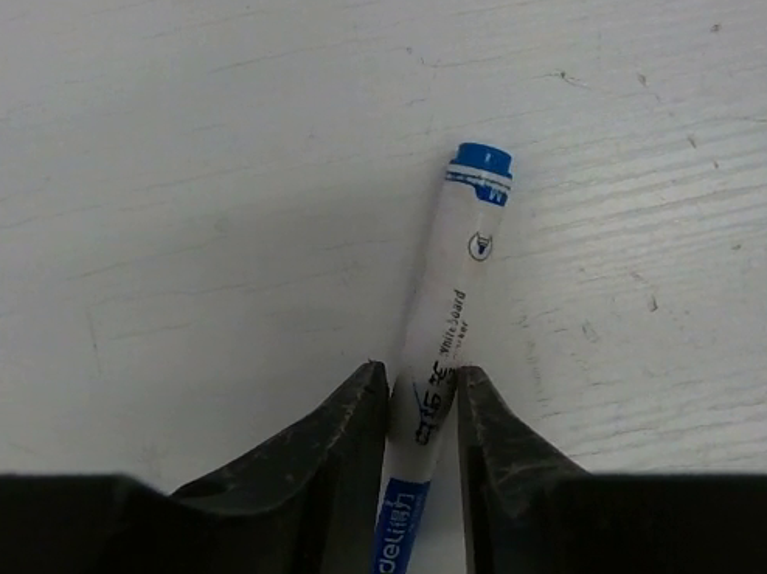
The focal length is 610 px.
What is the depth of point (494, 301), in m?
0.15
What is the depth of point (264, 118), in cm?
15.1
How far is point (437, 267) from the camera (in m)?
0.14
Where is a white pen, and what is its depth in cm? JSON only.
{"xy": [477, 177], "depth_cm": 13.9}
